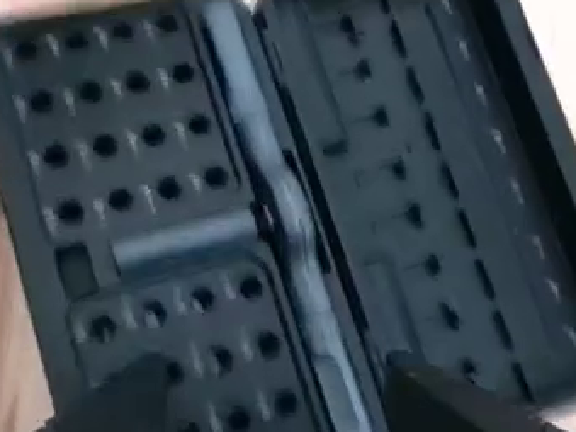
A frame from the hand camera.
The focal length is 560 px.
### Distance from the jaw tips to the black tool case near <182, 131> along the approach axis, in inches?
2.9

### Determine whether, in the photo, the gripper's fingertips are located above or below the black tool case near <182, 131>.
below

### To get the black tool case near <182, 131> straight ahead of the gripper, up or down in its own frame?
up

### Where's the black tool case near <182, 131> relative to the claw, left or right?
left

